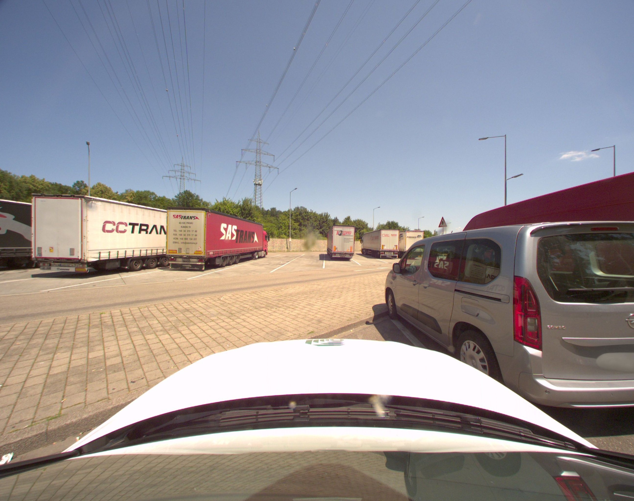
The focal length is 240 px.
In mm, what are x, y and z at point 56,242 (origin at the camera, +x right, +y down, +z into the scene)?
(-12801, -300, 11476)

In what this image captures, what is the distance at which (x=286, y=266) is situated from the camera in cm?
2015

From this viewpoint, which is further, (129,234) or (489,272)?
(129,234)

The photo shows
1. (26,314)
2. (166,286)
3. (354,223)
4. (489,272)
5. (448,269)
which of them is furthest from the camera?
(354,223)

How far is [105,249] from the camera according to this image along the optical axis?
12.6 meters

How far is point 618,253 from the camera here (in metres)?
2.25

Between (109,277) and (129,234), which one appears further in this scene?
(129,234)

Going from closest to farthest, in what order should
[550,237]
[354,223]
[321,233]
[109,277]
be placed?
[550,237] → [109,277] → [321,233] → [354,223]

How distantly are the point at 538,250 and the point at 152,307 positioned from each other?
697 centimetres

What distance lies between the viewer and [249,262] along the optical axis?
2310 centimetres

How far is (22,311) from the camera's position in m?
5.77

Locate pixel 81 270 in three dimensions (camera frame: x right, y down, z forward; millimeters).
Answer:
(-11866, 1066, 11728)

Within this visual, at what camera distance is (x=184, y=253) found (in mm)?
15103

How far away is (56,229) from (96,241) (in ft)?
5.17

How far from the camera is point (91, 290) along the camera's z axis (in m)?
9.06

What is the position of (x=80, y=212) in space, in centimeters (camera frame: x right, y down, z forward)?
(-1134, -167, 1114)

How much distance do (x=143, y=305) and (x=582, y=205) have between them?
8824mm

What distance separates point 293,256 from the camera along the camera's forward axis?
33.5 metres

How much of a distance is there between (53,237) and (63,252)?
86 cm

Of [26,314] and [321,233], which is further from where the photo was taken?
[321,233]

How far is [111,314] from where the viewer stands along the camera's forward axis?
4.98 m

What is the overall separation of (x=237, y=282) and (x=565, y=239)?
10566mm

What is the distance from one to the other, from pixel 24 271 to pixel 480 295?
72.0 ft
